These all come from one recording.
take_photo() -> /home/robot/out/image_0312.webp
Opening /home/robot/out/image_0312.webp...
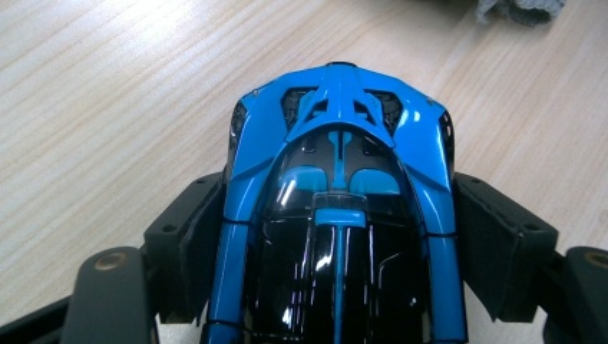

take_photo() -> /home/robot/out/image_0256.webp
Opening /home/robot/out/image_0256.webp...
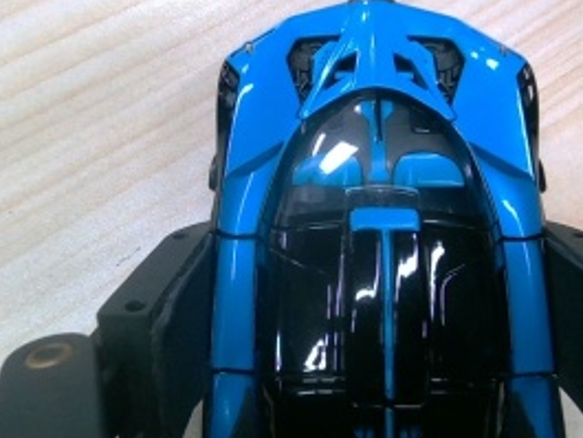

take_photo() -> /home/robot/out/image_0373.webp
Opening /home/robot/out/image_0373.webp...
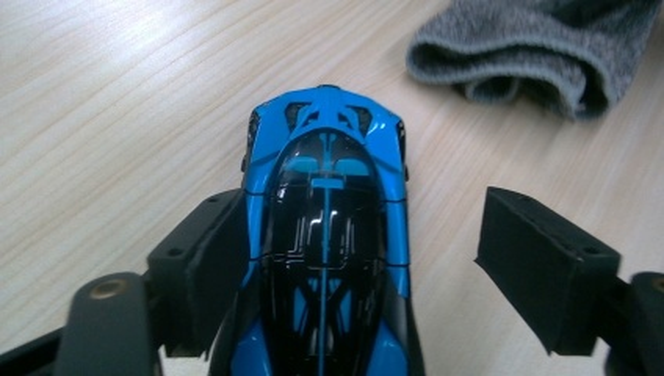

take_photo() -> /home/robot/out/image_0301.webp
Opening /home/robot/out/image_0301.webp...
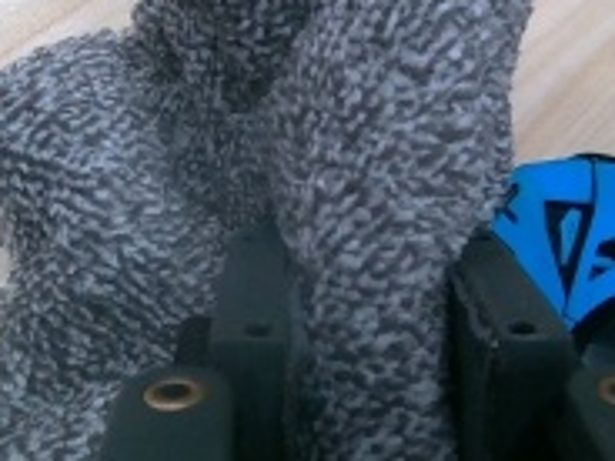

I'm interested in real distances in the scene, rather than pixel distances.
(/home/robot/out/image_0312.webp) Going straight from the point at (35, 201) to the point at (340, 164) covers 0.11m.
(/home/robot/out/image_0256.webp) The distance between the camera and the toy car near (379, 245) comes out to 0.07m.
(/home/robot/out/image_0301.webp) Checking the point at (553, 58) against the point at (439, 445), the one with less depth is the point at (439, 445).
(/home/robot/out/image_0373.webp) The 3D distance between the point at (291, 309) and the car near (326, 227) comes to 0.03m.
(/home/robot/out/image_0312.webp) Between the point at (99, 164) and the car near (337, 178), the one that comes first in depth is the car near (337, 178).
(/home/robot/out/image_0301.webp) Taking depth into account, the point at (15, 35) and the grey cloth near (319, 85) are 0.08m apart.
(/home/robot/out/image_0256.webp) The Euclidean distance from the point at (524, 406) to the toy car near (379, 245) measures 0.03m.
